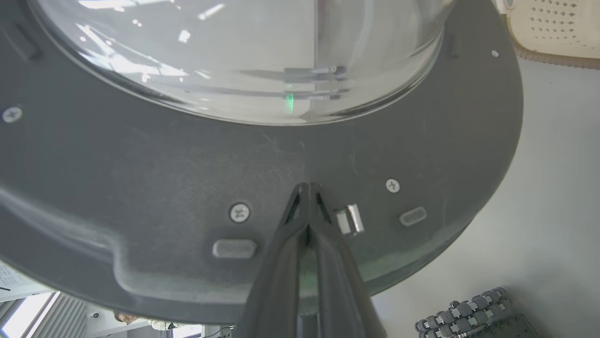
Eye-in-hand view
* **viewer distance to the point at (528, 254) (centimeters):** 42
